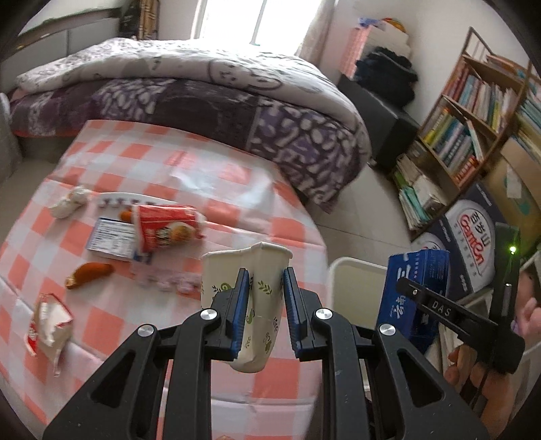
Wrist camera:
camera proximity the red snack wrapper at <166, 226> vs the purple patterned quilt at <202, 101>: The red snack wrapper
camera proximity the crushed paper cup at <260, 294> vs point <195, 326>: Point <195, 326>
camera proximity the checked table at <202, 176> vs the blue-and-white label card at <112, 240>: The blue-and-white label card
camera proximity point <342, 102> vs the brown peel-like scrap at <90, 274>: The brown peel-like scrap at <90, 274>
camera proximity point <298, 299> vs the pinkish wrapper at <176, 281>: Point <298, 299>
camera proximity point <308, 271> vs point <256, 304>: Point <256, 304>
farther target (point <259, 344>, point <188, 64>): Point <188, 64>
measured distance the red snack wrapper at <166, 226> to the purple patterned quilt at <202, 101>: 354 mm
